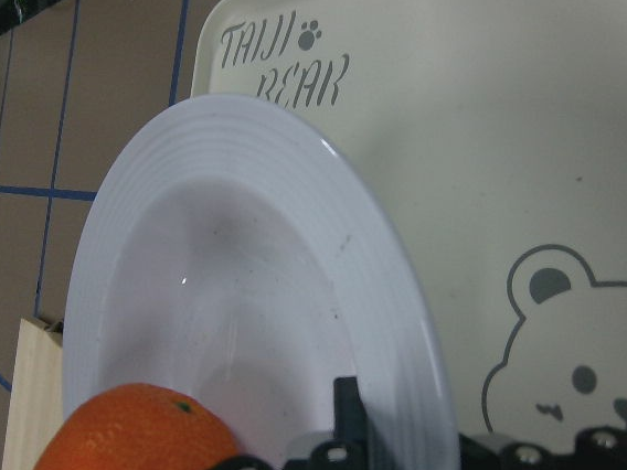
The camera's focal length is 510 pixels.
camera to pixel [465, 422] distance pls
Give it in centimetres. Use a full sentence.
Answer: In this image, the depth of pixel [465, 422] is roughly 23.1cm.
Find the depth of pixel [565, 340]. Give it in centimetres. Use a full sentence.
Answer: Pixel [565, 340] has a depth from the camera of 20.5cm.
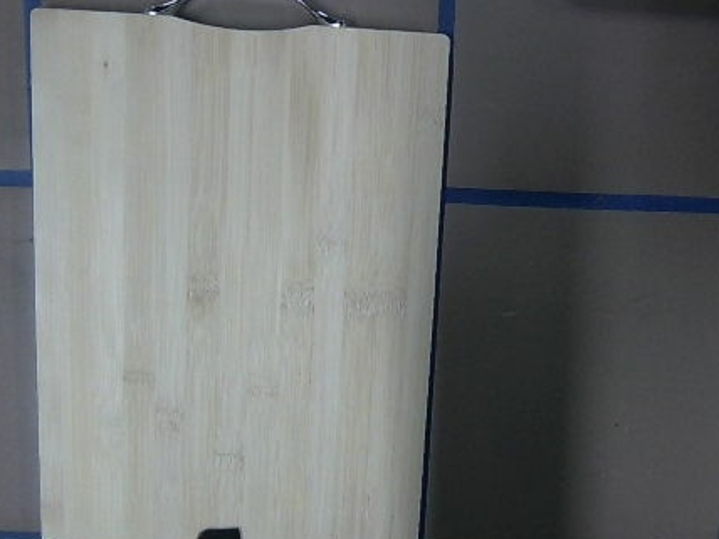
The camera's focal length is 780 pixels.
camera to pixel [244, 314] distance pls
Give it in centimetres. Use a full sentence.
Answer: In this image, the depth of pixel [244, 314] is roughly 48.4cm.
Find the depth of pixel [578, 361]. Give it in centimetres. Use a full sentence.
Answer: Pixel [578, 361] has a depth from the camera of 49.3cm.
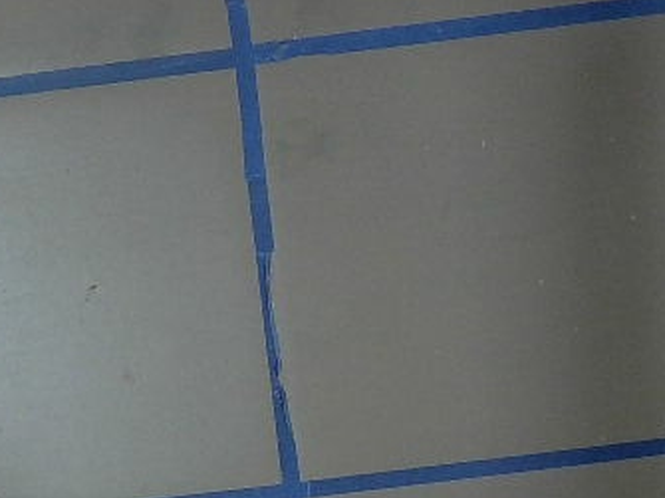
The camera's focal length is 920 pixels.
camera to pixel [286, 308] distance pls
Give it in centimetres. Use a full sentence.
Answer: In this image, the depth of pixel [286, 308] is roughly 49.4cm.
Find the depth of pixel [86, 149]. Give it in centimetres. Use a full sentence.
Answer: Pixel [86, 149] has a depth from the camera of 46.7cm.
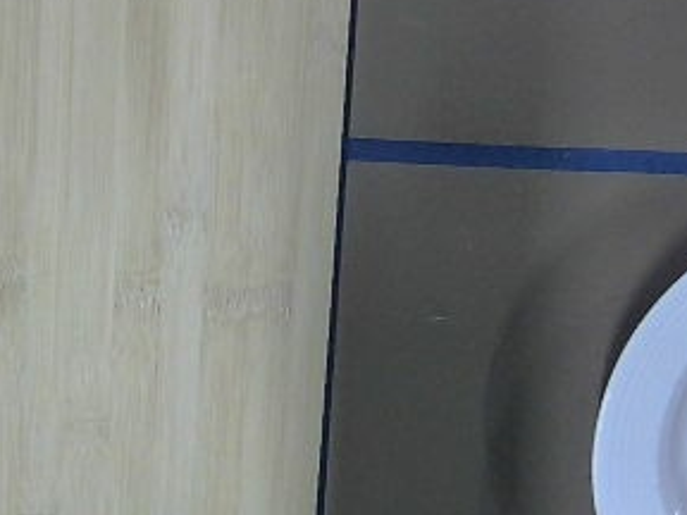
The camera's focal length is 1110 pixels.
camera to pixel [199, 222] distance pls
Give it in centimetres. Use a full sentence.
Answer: In this image, the depth of pixel [199, 222] is roughly 47.0cm.
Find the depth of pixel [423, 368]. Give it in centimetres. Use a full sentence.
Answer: Pixel [423, 368] has a depth from the camera of 50.4cm.
